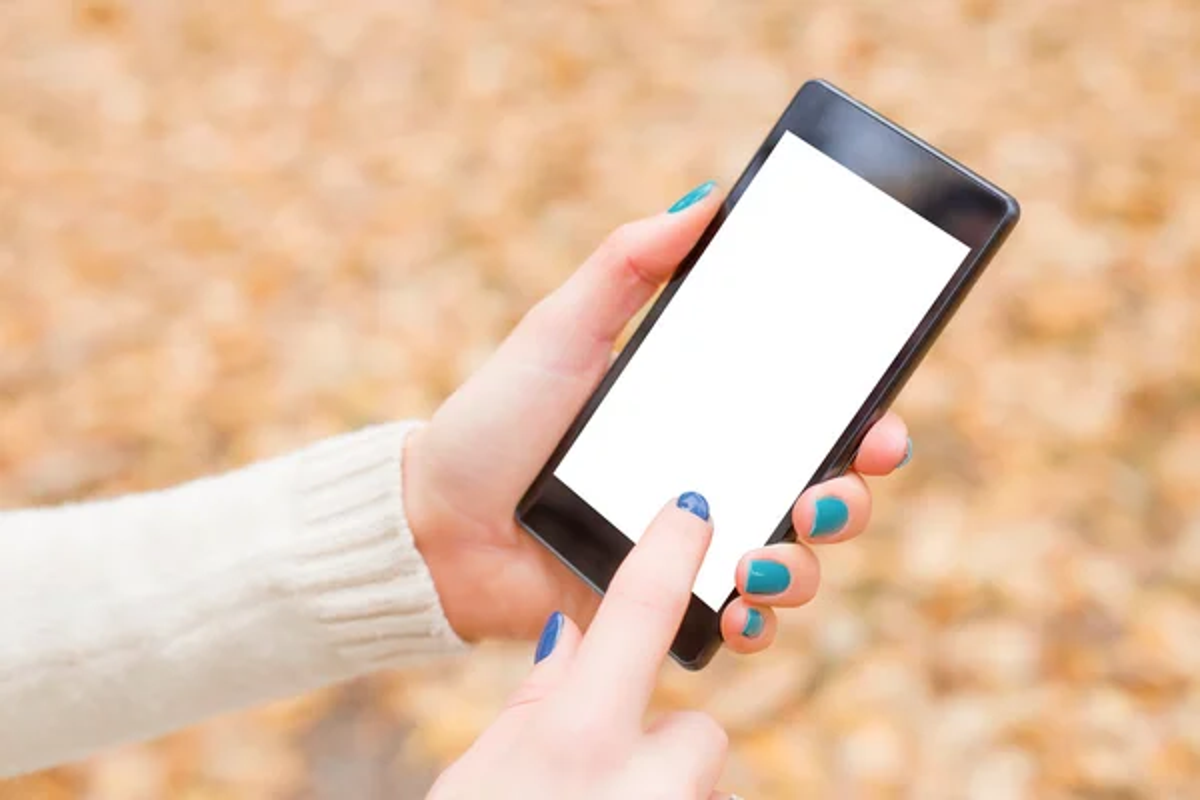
Operator: Determine whether the smartphone seen at x=773, y=345 is narrower than 0.03 m.
Robot: No
Operator: Check the length of the smartphone seen at x=773, y=345.
Robot: 0.144 m
